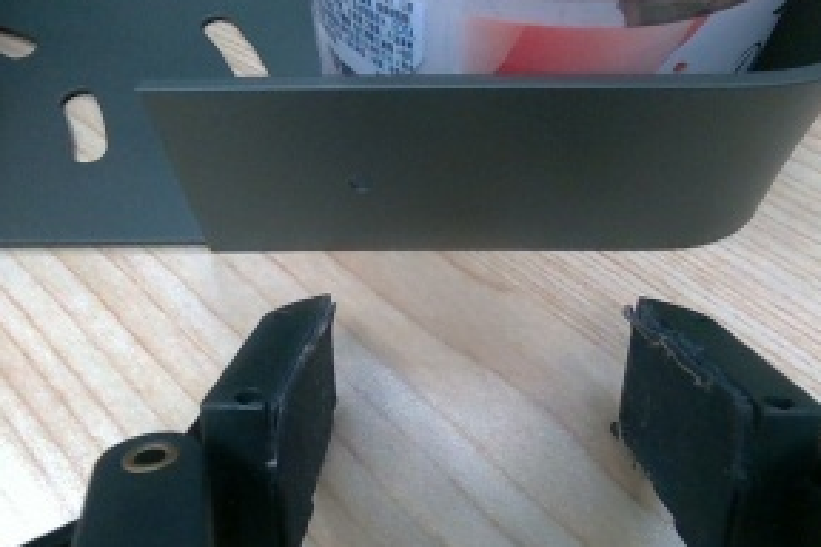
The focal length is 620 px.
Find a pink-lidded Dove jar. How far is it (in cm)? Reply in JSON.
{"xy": [394, 27], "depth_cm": 9.7}
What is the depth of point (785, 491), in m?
0.064
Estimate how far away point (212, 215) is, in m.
0.117
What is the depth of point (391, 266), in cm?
12.5
